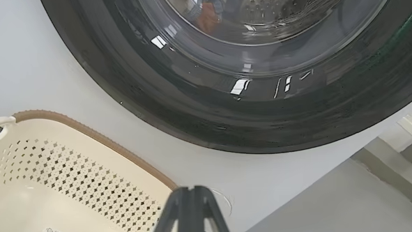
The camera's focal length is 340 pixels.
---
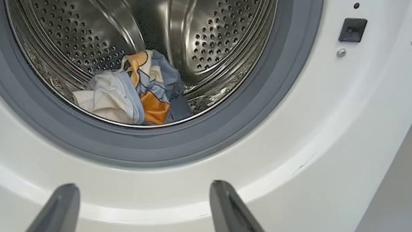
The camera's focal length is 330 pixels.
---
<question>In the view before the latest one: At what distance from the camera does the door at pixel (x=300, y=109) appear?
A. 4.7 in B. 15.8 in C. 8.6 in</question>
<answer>B. 15.8 in</answer>
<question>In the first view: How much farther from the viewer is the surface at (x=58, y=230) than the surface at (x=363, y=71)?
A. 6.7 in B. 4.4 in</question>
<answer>B. 4.4 in</answer>
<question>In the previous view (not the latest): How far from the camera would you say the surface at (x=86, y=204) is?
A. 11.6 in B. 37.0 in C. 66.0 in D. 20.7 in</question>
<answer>D. 20.7 in</answer>
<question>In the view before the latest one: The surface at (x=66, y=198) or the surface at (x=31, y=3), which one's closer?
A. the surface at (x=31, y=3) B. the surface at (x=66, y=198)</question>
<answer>A. the surface at (x=31, y=3)</answer>
